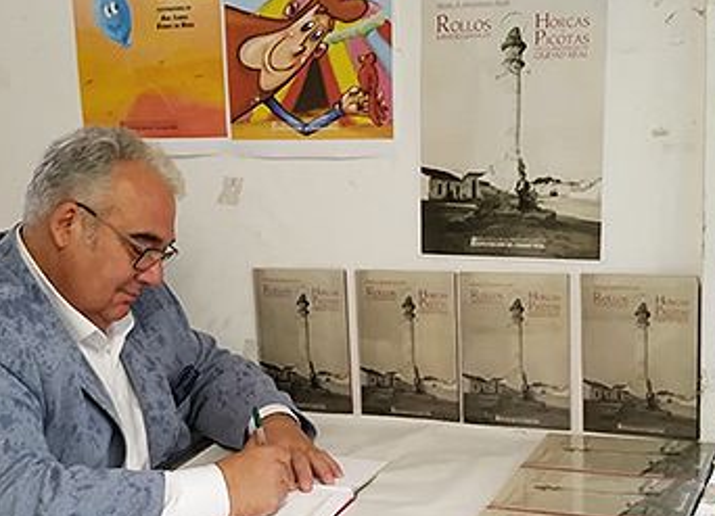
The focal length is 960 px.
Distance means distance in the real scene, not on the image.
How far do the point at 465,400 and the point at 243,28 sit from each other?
0.75 m

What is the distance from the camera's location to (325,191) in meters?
1.71

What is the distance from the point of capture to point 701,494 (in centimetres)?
133

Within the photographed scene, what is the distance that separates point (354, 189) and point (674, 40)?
0.59 meters

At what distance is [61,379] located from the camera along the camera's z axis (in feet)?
4.67

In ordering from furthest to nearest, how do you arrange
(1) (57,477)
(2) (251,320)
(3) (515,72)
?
(2) (251,320), (3) (515,72), (1) (57,477)

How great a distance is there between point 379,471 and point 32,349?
0.53 meters

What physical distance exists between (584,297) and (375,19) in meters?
0.58

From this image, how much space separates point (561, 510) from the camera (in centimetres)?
130

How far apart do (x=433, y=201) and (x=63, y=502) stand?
734 millimetres

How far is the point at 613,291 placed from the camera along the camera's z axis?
1.52m

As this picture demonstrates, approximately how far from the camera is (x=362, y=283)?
5.57ft

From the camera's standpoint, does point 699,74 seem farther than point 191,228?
No

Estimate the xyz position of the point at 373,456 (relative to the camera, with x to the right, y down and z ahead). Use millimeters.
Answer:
(27, 320, 1564)

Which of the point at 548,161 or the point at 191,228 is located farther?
the point at 191,228

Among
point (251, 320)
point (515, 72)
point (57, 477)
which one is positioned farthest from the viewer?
point (251, 320)

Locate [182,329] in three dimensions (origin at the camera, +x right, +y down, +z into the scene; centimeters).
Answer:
(-30, 13, 175)

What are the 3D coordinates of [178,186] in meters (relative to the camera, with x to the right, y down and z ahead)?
(-0.28, -0.11, 1.59)

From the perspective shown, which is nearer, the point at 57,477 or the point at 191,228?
the point at 57,477

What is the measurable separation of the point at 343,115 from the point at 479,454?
0.61 metres

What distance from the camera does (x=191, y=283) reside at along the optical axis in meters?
1.85

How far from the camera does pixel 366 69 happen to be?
5.33 ft

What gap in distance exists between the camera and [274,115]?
172cm
